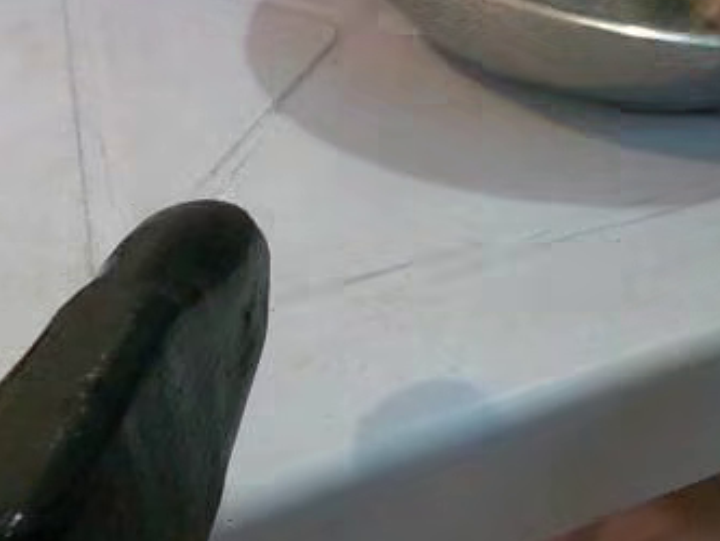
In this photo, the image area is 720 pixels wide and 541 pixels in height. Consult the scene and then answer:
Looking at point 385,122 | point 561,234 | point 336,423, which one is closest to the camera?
point 336,423

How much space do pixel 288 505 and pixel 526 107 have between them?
0.104 meters

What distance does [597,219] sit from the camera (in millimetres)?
161

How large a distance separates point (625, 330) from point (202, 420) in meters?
0.081

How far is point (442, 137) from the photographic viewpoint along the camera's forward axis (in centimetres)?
18.5

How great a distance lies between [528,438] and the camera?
0.138m

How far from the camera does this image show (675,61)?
158 millimetres

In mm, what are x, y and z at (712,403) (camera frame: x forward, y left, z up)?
(150, -62, -24)

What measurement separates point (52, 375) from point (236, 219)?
0.035 m

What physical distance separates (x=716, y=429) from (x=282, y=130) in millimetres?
108

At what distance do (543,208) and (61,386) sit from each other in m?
0.114

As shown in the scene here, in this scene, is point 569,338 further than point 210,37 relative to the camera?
No

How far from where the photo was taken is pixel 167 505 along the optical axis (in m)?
0.076

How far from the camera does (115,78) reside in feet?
0.708

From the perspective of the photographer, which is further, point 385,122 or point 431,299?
point 385,122

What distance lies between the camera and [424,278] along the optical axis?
0.154 metres

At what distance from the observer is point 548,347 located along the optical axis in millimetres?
139

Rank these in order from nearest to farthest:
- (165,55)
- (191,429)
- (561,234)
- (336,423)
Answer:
(191,429), (336,423), (561,234), (165,55)

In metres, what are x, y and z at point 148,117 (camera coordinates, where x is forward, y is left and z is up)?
(0.201, 0.046, 0.034)

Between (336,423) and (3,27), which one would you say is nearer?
(336,423)

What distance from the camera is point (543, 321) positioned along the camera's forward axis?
143mm

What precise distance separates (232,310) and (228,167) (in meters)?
0.097

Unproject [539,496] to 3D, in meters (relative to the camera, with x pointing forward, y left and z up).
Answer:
(0.147, -0.030, -0.038)
